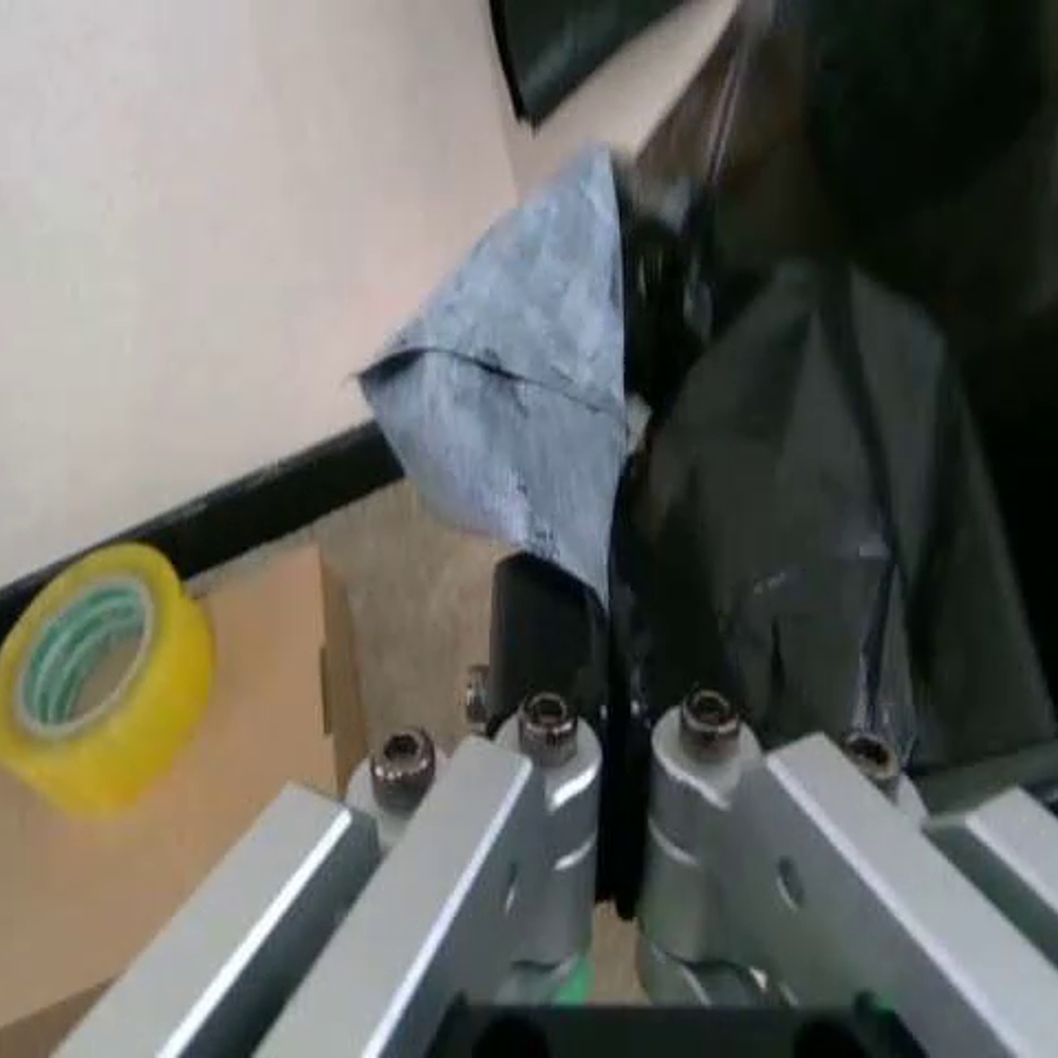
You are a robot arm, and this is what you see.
[request] Find the real distance, not the image one, between the yellow tape roll located at [106, 739] and the cardboard box located at [3, 909]. No need to be exact. Say it as you would aloud.
[reply] Nine centimetres.
[request] Quick one: is the yellow tape roll under 20 centimetres wide? Write 1 for yes and 0 for no.
[reply] 1
[request] Could you estimate how far the yellow tape roll is from the camera? No need to be exact. Say it as you would aloud.
[reply] Forty centimetres.
[request] What's the z-distance of the cardboard box located at [3, 909] from the camera? No need to be exact. Say it as you would aloud.
[reply] Thirty-nine centimetres.
